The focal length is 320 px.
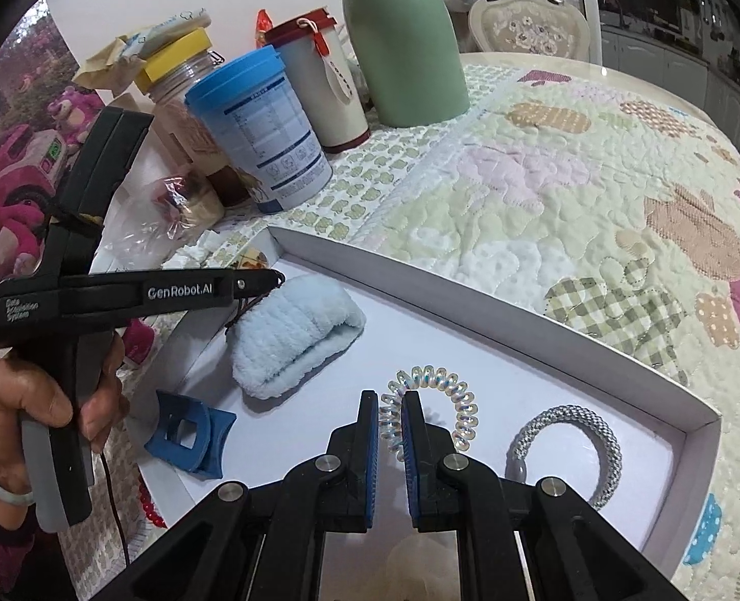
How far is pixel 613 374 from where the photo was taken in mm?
117

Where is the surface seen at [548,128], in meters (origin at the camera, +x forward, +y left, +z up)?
(0.285, -0.204, 0.206)

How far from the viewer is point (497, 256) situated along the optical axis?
203 mm

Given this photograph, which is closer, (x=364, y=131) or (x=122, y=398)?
(x=122, y=398)

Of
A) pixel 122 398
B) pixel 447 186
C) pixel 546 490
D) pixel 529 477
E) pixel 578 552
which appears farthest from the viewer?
pixel 447 186

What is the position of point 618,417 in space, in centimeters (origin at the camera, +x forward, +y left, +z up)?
(11.6, -12.7, -5.8)

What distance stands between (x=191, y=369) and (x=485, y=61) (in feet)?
2.52

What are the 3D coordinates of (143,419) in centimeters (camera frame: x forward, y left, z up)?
(20.5, 19.6, -9.8)

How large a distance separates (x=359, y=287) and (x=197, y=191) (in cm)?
26.9

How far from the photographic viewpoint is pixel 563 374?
141 mm

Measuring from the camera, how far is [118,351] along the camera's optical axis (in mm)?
126

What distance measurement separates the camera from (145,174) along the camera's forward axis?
0.33m

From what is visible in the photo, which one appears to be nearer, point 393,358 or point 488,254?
point 393,358

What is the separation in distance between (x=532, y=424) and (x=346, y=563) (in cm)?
11.8

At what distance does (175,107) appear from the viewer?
27.7 centimetres

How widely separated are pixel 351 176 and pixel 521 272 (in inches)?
8.43

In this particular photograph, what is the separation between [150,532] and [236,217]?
0.36 meters

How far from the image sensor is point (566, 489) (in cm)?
5.9

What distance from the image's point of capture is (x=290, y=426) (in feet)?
0.58

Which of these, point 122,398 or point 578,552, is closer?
point 578,552

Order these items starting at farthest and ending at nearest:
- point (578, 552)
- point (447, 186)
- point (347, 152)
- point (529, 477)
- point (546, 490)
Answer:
1. point (347, 152)
2. point (447, 186)
3. point (529, 477)
4. point (546, 490)
5. point (578, 552)

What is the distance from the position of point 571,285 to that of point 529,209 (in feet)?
0.26

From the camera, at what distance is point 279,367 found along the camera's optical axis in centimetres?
16.7
